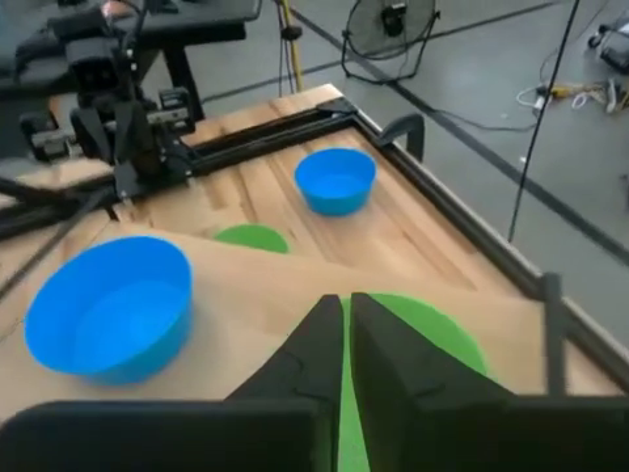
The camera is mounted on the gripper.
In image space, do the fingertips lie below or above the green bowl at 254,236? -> The fingertips appear below the green bowl at 254,236 in the 2D image.
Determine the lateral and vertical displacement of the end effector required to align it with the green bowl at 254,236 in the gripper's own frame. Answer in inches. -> It's 3.0 in left and 5.3 in down.
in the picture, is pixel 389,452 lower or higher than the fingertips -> In the picture, pixel 389,452 appears lower than the fingertips.
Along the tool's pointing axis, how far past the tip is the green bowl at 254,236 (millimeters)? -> 420 mm along the approach axis.
